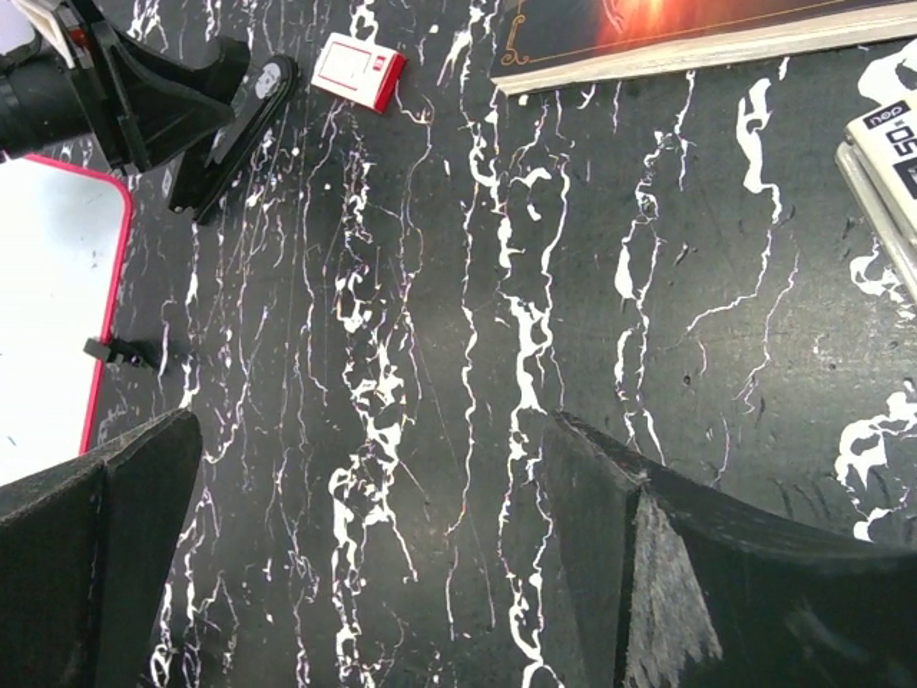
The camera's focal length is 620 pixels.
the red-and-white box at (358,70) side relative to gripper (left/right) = left
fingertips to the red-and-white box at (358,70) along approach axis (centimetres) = 33
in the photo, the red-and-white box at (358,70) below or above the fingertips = above
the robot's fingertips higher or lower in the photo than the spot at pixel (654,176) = lower
